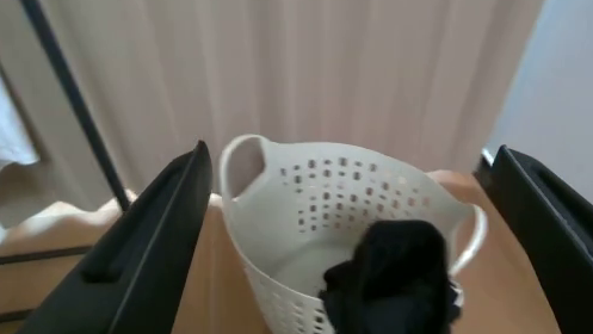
Which is at a greater distance from the camera, the surface at [418, 103] or the surface at [91, 30]?
=> the surface at [418, 103]
camera to the surface at [44, 32] distance pls
=> 577 mm
how far away is the surface at [517, 87] from the camera in this shot
=> 998 mm
Please determine whether the surface at [313, 25] is closer to the camera than the surface at [395, 104].
=> yes
Could you estimate how far the surface at [135, 106] is from the camera?
=> 932 mm
